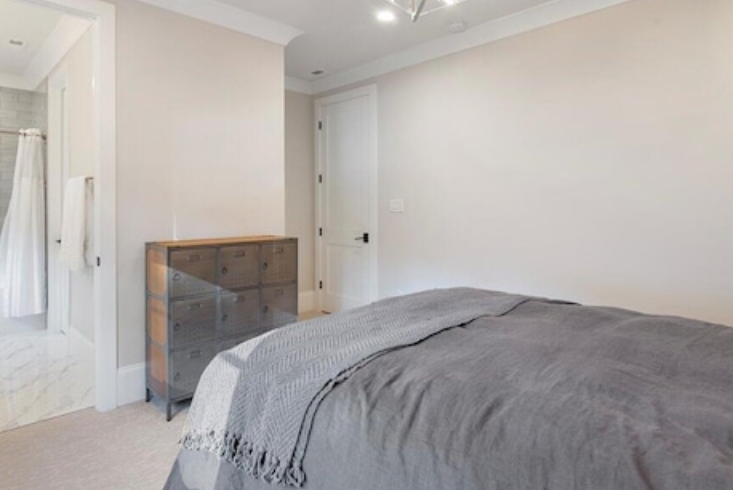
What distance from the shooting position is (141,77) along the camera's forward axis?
2697 mm

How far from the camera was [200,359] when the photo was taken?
106 inches

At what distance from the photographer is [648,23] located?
2.58 metres

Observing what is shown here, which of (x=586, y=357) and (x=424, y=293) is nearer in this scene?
(x=586, y=357)

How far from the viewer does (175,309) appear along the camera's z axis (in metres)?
2.56

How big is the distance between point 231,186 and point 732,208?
10.3ft

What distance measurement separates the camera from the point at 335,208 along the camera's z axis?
4.76 m

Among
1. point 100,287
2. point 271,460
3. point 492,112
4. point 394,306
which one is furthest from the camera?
point 492,112

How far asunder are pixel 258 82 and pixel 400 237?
1863 mm

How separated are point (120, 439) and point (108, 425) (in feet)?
0.68

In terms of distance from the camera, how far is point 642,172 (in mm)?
2698

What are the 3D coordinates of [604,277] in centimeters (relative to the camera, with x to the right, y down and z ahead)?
(156, 20, 290)

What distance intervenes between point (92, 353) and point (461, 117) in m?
3.57

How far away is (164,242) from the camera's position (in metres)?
2.82

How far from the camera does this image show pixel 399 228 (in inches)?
163

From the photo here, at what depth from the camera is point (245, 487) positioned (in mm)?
1288

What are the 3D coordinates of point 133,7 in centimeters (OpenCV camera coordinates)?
(-147, -150, 262)

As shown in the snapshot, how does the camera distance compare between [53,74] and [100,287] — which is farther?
[53,74]

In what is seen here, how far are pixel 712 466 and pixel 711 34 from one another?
259 centimetres

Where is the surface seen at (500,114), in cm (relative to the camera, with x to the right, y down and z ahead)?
(105, -103, 334)

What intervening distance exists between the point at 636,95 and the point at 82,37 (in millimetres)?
3900

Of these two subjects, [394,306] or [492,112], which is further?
[492,112]

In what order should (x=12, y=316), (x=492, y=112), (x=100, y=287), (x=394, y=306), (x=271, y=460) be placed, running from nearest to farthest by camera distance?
(x=271, y=460) → (x=394, y=306) → (x=100, y=287) → (x=492, y=112) → (x=12, y=316)
